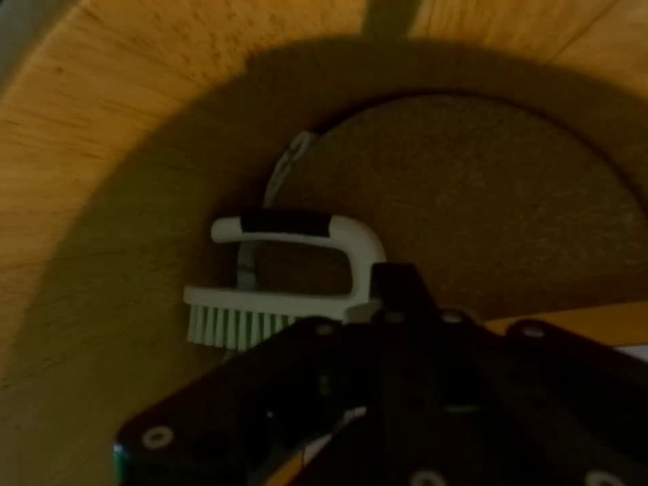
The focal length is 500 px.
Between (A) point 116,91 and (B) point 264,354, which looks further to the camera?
(A) point 116,91

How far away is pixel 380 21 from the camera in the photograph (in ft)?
0.54

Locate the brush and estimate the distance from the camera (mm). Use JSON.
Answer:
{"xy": [277, 301], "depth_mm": 223}

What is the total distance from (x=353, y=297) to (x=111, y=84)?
4.88 inches

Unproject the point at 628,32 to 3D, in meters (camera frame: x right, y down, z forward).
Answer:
(0.084, -0.058, 0.141)

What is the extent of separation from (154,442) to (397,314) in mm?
69

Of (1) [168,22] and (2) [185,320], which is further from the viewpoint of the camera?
(2) [185,320]

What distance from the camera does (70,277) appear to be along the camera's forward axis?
0.638 feet

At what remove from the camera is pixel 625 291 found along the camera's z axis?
0.18 meters

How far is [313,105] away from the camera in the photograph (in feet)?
0.72

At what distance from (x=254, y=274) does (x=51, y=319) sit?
0.10 metres

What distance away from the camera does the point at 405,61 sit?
0.615 ft

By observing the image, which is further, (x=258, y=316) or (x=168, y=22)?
(x=258, y=316)

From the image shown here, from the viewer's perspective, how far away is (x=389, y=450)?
0.07 m

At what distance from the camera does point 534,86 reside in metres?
0.18

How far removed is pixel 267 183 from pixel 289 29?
10.7cm

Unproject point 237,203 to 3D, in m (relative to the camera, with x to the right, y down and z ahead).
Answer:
(-0.046, -0.021, 0.258)

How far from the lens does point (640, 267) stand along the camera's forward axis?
180 millimetres
